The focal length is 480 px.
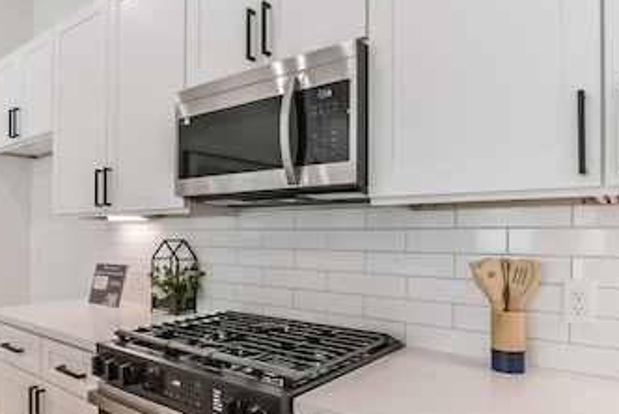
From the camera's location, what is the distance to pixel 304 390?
3.92 feet

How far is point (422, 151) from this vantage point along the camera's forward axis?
1357 millimetres

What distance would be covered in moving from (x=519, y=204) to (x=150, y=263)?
6.02 feet

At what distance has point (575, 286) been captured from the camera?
145 cm

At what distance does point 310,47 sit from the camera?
1.54 meters

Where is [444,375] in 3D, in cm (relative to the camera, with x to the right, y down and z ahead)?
(36, 47, 138)

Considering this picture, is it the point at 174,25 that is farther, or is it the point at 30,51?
the point at 30,51

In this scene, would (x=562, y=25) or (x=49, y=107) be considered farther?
(x=49, y=107)

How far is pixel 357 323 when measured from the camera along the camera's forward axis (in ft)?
5.92

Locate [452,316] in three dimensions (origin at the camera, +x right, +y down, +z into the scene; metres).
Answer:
(0.44, 0.35, 1.61)

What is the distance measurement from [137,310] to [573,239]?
1.93 metres

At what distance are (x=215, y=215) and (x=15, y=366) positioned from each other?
1181 millimetres

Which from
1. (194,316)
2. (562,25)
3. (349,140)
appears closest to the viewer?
(562,25)

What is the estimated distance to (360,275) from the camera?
1.81 metres

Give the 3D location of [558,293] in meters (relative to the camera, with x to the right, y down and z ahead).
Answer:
(0.69, 0.25, 1.48)

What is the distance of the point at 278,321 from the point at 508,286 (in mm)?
855

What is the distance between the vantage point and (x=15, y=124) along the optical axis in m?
2.88

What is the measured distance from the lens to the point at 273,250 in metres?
2.05

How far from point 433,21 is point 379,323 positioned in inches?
39.0

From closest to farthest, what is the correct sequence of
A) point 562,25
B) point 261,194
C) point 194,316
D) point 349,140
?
point 562,25 < point 349,140 < point 261,194 < point 194,316

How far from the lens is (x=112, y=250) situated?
110 inches

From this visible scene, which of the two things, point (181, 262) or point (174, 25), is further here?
point (181, 262)

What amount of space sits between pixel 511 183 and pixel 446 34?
1.38ft
